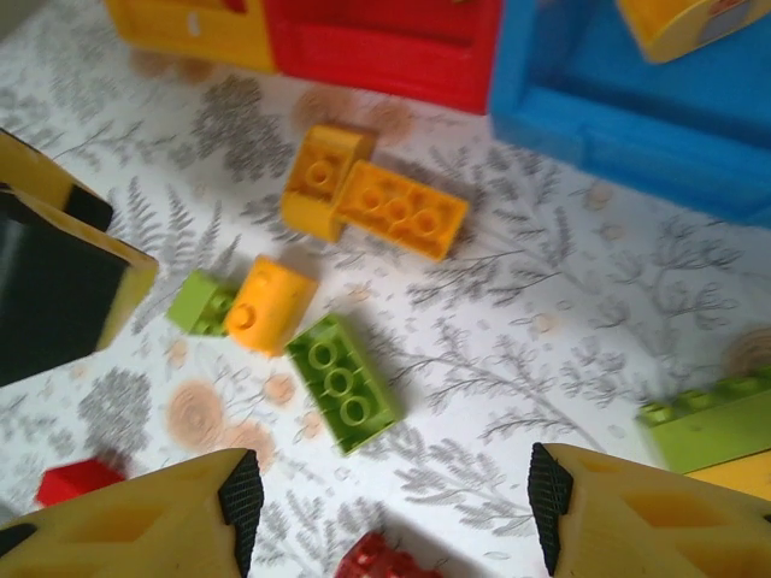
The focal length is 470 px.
To slide the blue bin at (x=678, y=131) toward the centre of the photo, which side of it should you push on, left or right?
A: left B: right
-> B: right
With 12 o'clock as straight ahead, which is closer to the direction of the blue bin at (x=678, y=131) for a viewer at the camera looking where it looks: 9 o'clock or 3 o'clock?
A: 3 o'clock B: 9 o'clock
-> A: 3 o'clock
